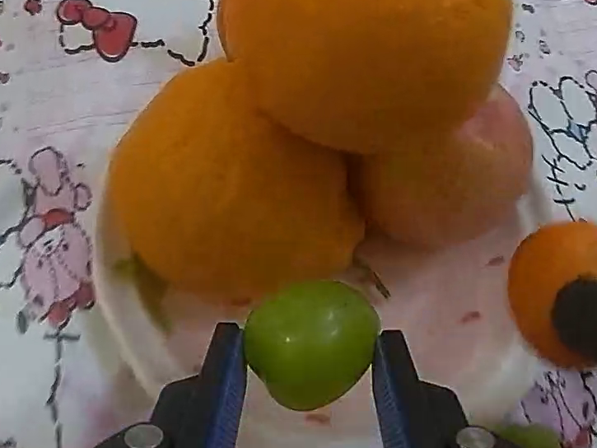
If the image is covered over from the top downward, is the pink apple hidden before the small green fruit near (310, 342)? Return JSON. -> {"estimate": "yes"}
If this image were displayed mirrored, would the part of the white plate near (132, 338) show up on the left or right half? Return JSON. -> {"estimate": "right"}
Which of the mandarin near (560, 268) or the pink apple leaves more empty space between itself and the top of the image? Return JSON. -> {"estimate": "the mandarin"}
If I crop a thin strip at a time from the right side, which of the pink apple or the small green fruit near (310, 342) stays in the picture longer? Return JSON. -> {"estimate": "the small green fruit"}
If the image centre were the origin and the x-axis pointed left, would the white plate near (132, 338)'s x value be positive or negative? Return JSON. -> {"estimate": "positive"}
With x increasing to the right across the image, is the x-coordinate of the mandarin near (560, 268) less than that of the pink apple? Return JSON. -> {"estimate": "no"}
